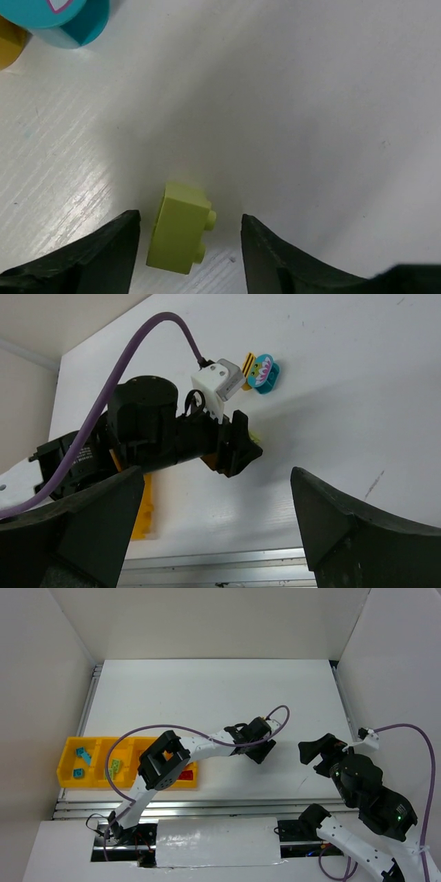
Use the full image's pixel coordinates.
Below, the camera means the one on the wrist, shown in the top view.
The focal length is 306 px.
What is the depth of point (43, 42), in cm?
13.4
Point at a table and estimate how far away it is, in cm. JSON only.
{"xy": [325, 114], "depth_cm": 15.1}
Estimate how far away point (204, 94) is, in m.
0.144
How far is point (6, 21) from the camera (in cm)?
11.5
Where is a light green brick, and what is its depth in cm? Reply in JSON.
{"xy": [180, 238], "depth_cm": 12.6}
